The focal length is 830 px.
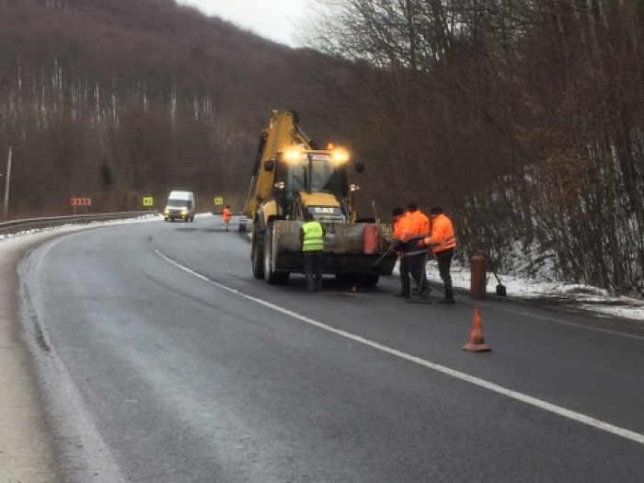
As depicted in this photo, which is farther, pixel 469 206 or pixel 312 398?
pixel 469 206

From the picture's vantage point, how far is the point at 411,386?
7652mm

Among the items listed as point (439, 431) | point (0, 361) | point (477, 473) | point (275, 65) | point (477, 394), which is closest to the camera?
point (477, 473)

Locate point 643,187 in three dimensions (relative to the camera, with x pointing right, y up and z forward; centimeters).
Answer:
(605, 102, 1559)

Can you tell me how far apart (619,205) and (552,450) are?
1156cm

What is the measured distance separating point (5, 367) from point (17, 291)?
7692 mm

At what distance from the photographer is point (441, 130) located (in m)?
22.7

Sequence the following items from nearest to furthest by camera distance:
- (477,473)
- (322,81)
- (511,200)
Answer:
1. (477,473)
2. (511,200)
3. (322,81)

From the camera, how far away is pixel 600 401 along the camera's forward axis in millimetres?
7113

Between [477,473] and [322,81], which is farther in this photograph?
[322,81]

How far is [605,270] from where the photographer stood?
54.6 feet

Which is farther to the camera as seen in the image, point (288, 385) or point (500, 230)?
point (500, 230)

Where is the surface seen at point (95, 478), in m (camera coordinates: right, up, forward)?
(-1.37, -1.43, 4.99)

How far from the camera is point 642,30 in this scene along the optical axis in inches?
634

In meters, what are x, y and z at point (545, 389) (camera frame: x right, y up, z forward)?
(2.04, -1.35, 7.57)

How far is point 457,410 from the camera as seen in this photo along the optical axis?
675cm

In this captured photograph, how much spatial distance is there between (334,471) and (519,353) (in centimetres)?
492

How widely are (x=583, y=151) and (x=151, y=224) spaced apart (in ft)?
142

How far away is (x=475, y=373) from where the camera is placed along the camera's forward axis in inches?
325

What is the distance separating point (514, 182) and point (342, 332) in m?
10.1

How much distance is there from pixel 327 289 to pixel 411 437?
35.6 ft

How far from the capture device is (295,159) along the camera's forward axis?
19.0 meters

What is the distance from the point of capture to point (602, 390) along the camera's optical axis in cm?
758
